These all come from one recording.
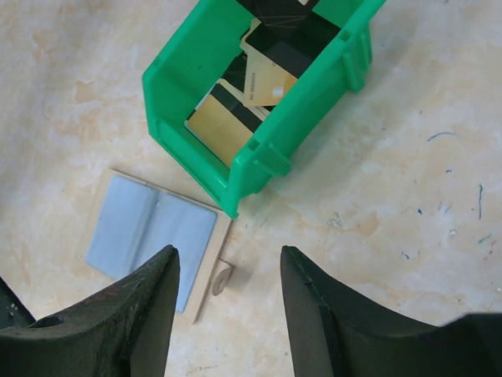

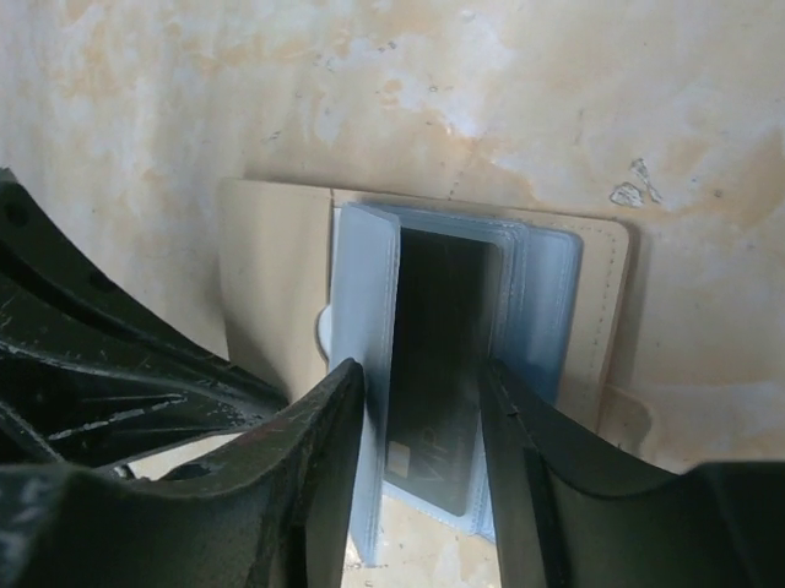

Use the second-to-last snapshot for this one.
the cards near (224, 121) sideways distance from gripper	Left: 1.0 centimeters
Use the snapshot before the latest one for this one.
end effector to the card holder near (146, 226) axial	12.8 centimeters
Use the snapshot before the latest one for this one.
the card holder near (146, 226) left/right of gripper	Left
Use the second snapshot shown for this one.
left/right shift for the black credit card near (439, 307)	Right: 0.4 centimeters
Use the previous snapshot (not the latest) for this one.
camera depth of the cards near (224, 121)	31.9 centimeters
